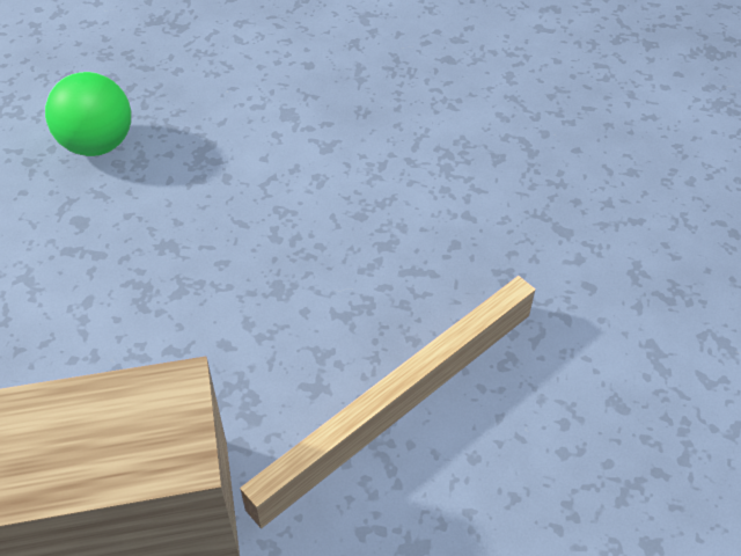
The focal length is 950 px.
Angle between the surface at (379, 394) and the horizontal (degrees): 0
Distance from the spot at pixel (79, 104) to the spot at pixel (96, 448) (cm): 21
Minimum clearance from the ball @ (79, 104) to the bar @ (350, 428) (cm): 20
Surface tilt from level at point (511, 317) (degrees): 90
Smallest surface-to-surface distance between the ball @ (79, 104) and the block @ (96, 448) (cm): 17
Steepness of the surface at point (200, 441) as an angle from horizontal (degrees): 0
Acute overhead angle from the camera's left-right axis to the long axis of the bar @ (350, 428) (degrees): 42
